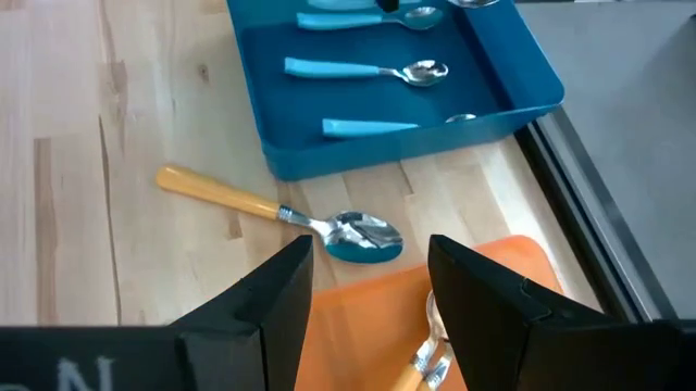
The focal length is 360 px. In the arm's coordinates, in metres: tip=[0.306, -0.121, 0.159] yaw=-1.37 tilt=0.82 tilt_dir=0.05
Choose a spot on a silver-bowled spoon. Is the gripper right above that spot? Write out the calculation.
Silver-bowled spoon: at (421, 17)
Going straight down, the gripper lands at: (324, 315)
Error right in the picture ≈ 0.088 m
Error up in the picture ≈ 0.294 m
Picture right, in the arm's axes = (cos(yaw), sin(yaw)) = (cos(-1.37), sin(-1.37)) = (0.199, -0.980)
Picture up, in the arm's axes = (-sin(yaw), cos(yaw)) = (0.980, 0.199)
Move = error right * picture right + error up * picture up = 0.088 * (0.199, -0.980) + 0.294 * (0.980, 0.199) = (0.306, -0.028) m
Target = tip + move = (0.306, -0.121) + (0.306, -0.028) = (0.612, -0.149) m
Length of the move = sqrt(0.306^2 + (-0.028)^2) = 0.307 m
Lined up (within 0.02 m)? 0.307 >= 0.02, so no
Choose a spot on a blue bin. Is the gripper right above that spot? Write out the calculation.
Blue bin: at (501, 86)
Going straight down, the gripper lands at: (324, 315)
Error right in the picture ≈ 0.167 m
Error up in the picture ≈ 0.218 m
Picture right, in the arm's axes = (cos(yaw), sin(yaw)) = (cos(-1.37), sin(-1.37)) = (0.199, -0.980)
Picture up, in the arm's axes = (-sin(yaw), cos(yaw)) = (0.980, 0.199)
Move = error right * picture right + error up * picture up = 0.167 * (0.199, -0.980) + 0.218 * (0.980, 0.199) = (0.247, -0.120) m
Target = tip + move = (0.306, -0.121) + (0.247, -0.120) = (0.553, -0.241) m
Length of the move = sqrt(0.247^2 + (-0.120)^2) = 0.275 m
Lined up (within 0.02 m)? 0.275 >= 0.02, so no
